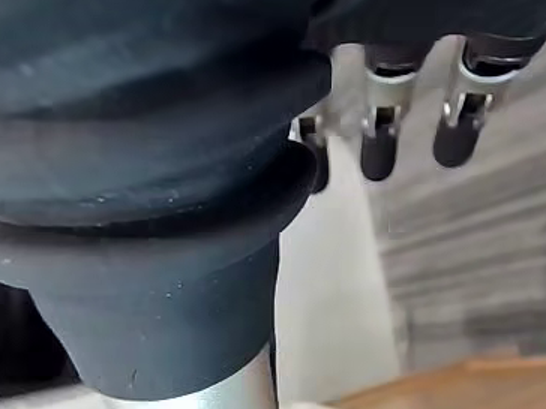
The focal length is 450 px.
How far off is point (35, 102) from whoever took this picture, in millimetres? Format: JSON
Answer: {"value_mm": 46}
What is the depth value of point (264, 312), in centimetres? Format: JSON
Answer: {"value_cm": 6.6}
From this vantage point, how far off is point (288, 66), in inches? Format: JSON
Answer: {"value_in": 2.1}
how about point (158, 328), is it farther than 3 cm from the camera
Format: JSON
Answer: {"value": true}
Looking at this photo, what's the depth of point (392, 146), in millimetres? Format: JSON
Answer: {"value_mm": 177}
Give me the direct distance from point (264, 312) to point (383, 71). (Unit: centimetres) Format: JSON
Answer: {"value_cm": 10.3}
